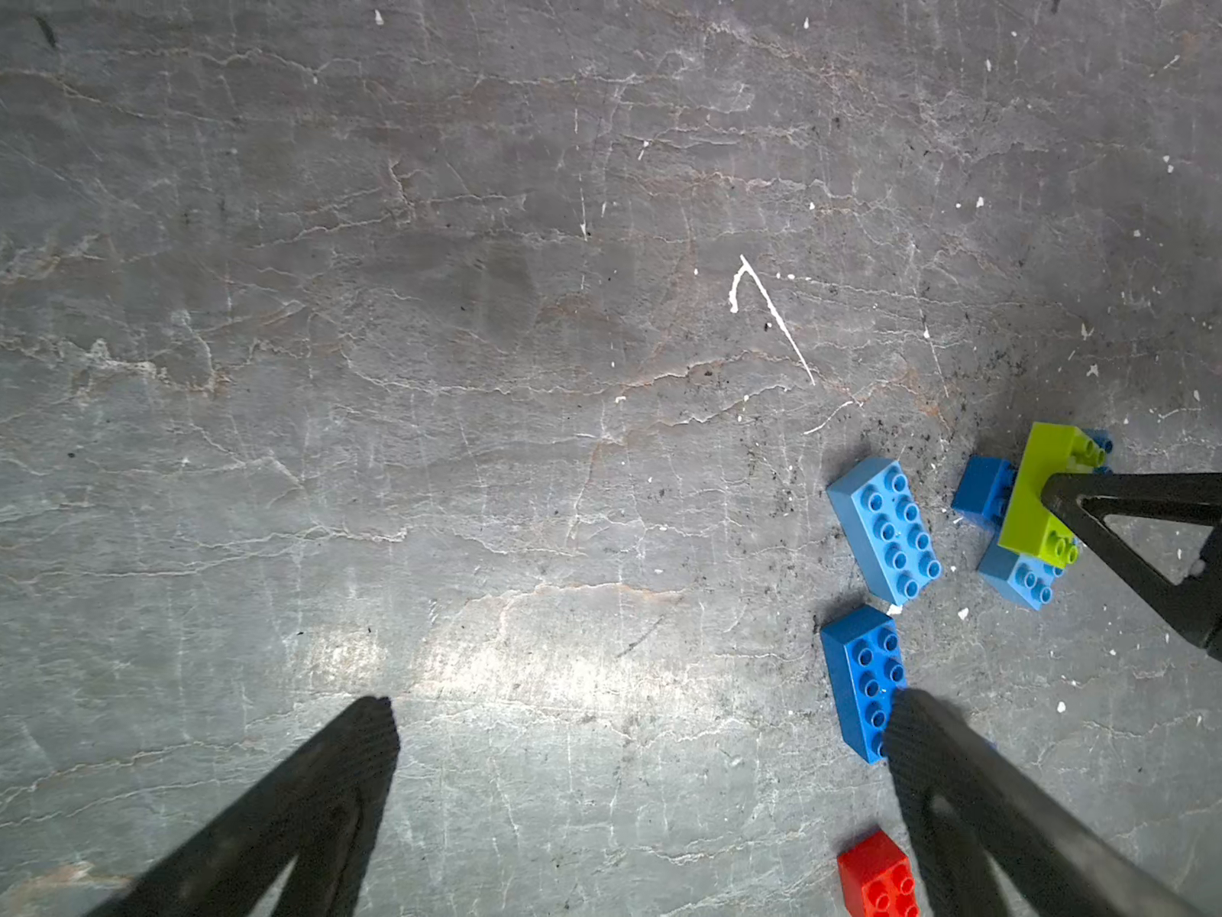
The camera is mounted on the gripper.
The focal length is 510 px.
**Question:** How far off is the small blue brick at pixel (878,513) from whoever took this picture?
A. 36.1cm B. 24.9cm
**Answer:** B

**Question:** Give me the width of the small blue brick at pixel (878,513), please.
A. 3.5cm B. 13.5cm C. 6.9cm
**Answer:** A

**Question:** Give the true size of the small blue brick at pixel (878,513) along its longest axis.
A. 12.2cm B. 21.6cm C. 6.9cm D. 3.9cm
**Answer:** C

